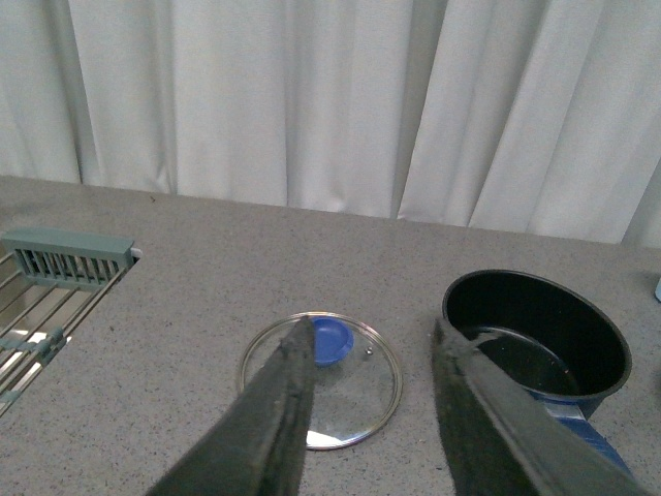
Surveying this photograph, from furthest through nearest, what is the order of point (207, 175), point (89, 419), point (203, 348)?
point (207, 175) > point (203, 348) > point (89, 419)

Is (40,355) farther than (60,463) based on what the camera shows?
Yes

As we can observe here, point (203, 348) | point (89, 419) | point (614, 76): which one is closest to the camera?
point (89, 419)

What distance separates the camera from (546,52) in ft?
1.788

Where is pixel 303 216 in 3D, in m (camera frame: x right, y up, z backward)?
(-0.046, 0.066, -0.711)

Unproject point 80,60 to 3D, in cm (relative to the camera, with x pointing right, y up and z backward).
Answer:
(-38.1, 29.6, -62.3)

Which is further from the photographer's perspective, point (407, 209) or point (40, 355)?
point (407, 209)

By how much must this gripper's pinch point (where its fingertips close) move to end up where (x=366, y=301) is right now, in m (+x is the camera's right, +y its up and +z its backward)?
(0.037, -0.042, -0.437)

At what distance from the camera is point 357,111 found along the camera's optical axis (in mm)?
626

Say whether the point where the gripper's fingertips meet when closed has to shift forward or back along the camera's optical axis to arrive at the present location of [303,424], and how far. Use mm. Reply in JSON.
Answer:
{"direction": "back", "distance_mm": 18}

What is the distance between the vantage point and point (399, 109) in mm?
617

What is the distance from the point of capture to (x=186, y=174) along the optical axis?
72.7 centimetres

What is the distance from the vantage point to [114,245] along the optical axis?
594 mm

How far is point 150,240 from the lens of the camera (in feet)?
2.056

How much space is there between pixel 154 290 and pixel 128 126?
1.064ft

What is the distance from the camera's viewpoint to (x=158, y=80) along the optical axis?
0.652 m

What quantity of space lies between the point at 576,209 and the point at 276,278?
50.8 centimetres

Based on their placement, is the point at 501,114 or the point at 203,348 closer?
the point at 203,348

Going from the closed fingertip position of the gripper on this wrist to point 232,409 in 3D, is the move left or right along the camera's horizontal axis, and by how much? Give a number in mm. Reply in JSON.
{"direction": "left", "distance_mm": 27}

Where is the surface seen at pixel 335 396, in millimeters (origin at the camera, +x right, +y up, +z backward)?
(5, -140, -408)

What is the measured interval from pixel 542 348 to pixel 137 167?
69.3 centimetres

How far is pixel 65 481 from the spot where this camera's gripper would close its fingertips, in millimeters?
354

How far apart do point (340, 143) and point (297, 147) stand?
7.2 cm

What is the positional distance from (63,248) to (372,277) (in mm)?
448

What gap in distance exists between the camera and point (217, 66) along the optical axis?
0.617m

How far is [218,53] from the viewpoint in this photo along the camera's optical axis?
23.85 inches

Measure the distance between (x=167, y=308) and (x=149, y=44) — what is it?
412mm
